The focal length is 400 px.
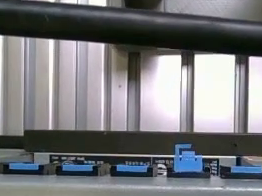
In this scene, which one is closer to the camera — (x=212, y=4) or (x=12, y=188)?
(x=12, y=188)

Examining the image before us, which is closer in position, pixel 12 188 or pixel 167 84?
pixel 12 188

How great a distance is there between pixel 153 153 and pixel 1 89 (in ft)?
0.410

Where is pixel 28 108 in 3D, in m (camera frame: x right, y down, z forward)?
(-0.076, 0.008, 0.300)

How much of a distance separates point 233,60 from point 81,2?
118mm

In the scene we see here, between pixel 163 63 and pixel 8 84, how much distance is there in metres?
0.117

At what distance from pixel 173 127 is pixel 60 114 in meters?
0.084

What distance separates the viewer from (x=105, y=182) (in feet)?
0.404

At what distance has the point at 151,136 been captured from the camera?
0.274 meters

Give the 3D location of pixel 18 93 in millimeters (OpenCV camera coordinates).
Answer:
(-83, -3, 303)

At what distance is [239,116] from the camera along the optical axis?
0.919 ft

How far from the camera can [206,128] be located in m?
0.282

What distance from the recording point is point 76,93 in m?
0.297

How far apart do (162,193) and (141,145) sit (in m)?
0.158

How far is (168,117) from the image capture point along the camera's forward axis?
0.286 metres

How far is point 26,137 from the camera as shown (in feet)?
0.944

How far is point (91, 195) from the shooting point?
0.389ft

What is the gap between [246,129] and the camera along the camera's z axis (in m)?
0.278

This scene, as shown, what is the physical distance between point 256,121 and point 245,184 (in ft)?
0.554

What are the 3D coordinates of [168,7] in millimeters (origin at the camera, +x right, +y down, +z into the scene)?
(27, -64, 288)
